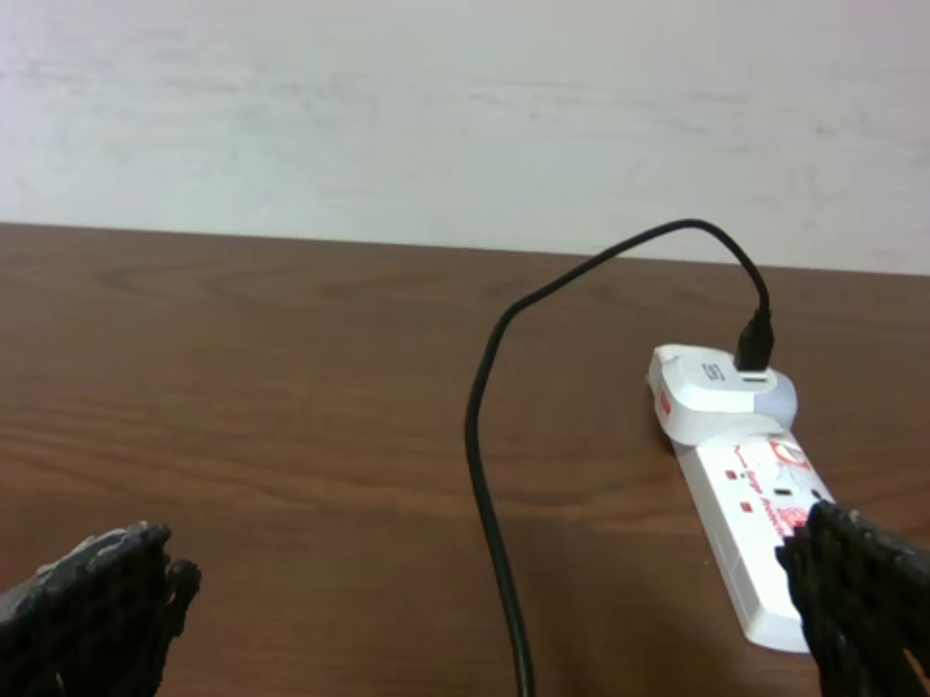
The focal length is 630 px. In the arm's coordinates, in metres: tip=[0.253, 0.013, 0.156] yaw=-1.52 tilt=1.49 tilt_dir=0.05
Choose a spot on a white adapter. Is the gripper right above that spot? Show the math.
White adapter: at (721, 384)
Spot straight below the gripper: below the image
Error right in the image ≈ 0.151 m
Error up in the image ≈ 0.238 m
Image right, in the arm's axes = (cos(yaw), sin(yaw)) = (cos(-1.52), sin(-1.52)) = (0.051, -0.999)
Image up, in the arm's axes = (-sin(yaw), cos(yaw)) = (0.999, 0.051)
Move = error right · image right + error up · image up = 0.151 · (0.051, -0.999) + 0.238 · (0.999, 0.051) = (0.245, -0.139) m
New position = tip + move = (0.253, 0.013) + (0.245, -0.139) = (0.498, -0.126) m
Distance to move = √(0.245² + (-0.139)²) = 0.282 m
Lined up (within 0.02 m)? 0.282 ≥ 0.02, so no
